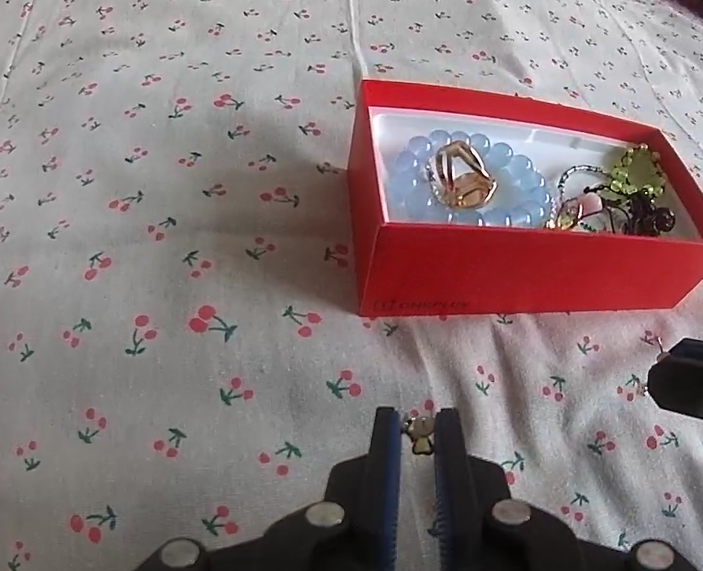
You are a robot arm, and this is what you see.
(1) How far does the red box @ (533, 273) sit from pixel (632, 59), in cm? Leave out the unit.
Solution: 35.9
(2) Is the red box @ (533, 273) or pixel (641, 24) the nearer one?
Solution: red box @ (533, 273)
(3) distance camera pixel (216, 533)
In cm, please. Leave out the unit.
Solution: 13.4
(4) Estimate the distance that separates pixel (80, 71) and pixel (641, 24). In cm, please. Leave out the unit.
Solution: 57.5
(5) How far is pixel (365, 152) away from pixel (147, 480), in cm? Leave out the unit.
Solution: 14.9
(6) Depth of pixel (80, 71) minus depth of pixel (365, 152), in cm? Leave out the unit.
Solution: 9.1
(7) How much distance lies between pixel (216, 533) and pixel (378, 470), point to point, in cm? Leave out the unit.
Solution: 8.1
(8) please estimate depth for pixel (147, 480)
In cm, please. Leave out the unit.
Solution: 14.0
